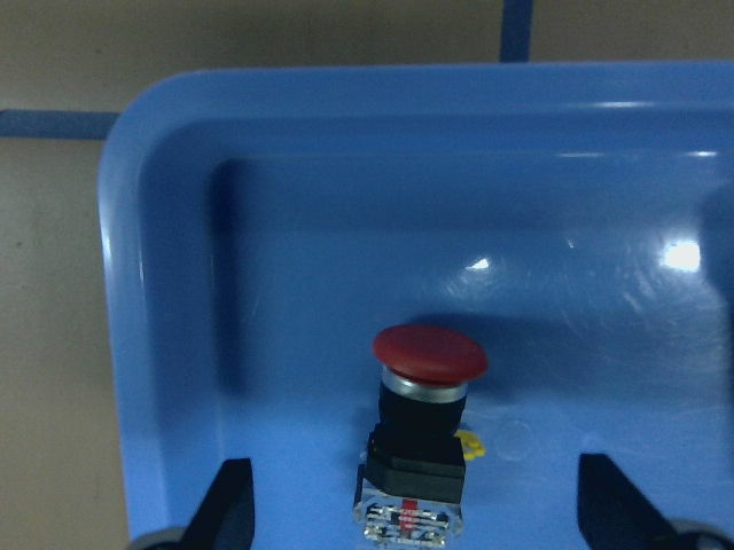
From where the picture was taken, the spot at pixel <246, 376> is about 7.8 in away.
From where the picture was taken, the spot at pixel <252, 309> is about 7.6 in away.
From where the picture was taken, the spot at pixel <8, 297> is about 7.7 in away.
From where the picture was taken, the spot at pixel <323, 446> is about 7.9 in away.
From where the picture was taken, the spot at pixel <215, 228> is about 7.5 in away.
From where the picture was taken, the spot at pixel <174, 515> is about 7.2 in away.
